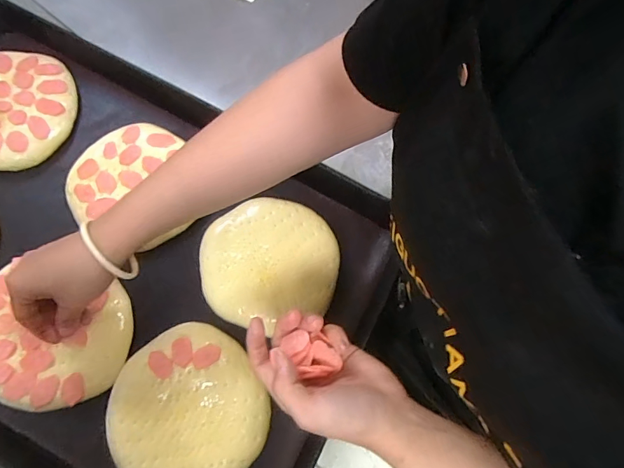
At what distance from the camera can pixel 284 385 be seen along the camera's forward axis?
0.294m

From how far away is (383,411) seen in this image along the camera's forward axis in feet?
0.971

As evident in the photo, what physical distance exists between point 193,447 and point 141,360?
9.7 cm

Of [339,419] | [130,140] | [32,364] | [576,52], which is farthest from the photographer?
[130,140]

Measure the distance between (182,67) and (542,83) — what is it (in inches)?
19.05

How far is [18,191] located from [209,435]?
0.345 meters

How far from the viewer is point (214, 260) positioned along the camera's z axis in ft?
1.509

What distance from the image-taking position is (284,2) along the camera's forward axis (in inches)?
24.70

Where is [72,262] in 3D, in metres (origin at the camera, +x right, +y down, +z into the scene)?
(-0.192, 0.023, 0.336)

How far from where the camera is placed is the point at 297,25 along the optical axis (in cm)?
62.3

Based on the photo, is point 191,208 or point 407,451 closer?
point 407,451

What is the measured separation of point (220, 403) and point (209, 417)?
0.052 feet

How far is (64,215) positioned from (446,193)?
0.430 m

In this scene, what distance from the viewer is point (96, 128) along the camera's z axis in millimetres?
510

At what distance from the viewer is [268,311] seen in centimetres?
45.6

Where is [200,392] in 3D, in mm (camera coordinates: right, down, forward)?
(-111, 157, 420)

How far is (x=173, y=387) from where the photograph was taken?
0.417m

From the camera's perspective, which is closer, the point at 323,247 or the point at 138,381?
the point at 138,381

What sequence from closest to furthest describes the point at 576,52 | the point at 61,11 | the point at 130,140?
the point at 576,52
the point at 130,140
the point at 61,11

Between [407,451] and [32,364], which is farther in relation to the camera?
[32,364]

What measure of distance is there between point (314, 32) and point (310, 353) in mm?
495

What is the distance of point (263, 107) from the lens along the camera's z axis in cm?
32.1

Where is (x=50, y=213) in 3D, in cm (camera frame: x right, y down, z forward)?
(-29.7, -2.3, 47.3)
